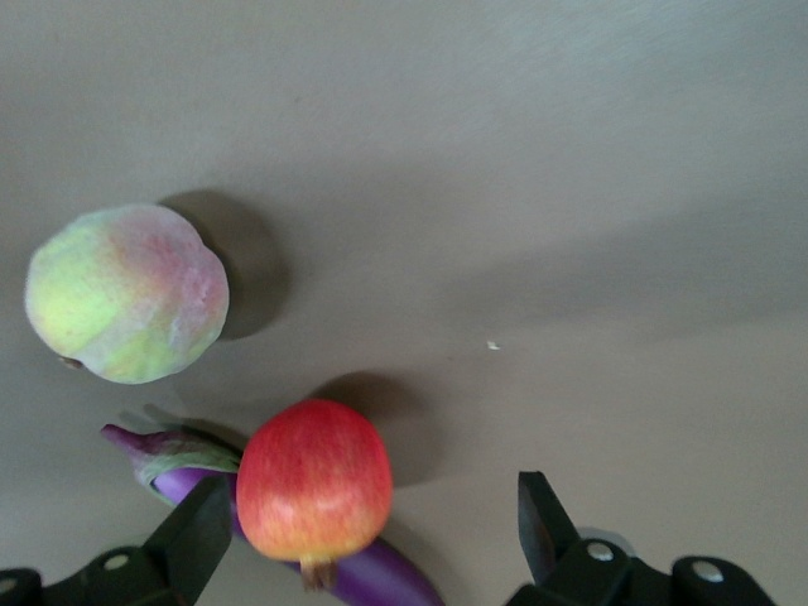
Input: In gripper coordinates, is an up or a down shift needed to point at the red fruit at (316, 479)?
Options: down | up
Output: down
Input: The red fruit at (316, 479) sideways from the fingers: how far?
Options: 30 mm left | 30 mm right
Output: 30 mm left
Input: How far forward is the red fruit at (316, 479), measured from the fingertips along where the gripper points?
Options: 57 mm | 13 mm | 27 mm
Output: 57 mm
